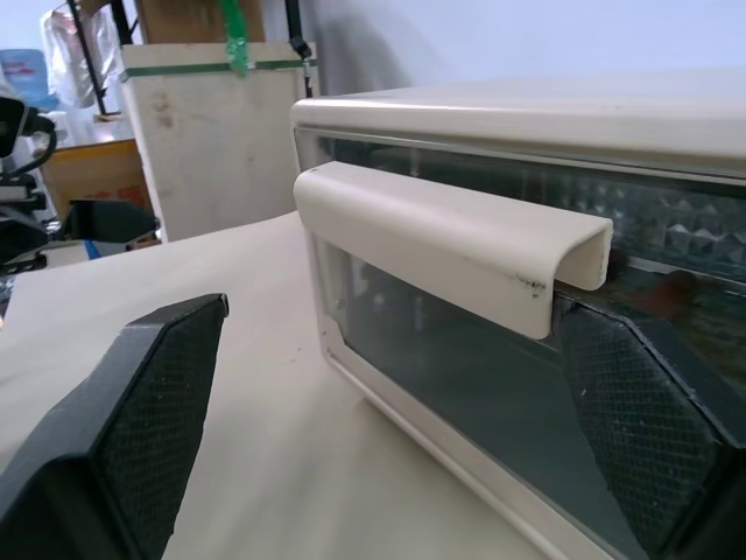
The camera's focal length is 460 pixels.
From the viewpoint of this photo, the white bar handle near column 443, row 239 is 12 cm away.
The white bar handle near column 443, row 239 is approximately 3 cm in width.
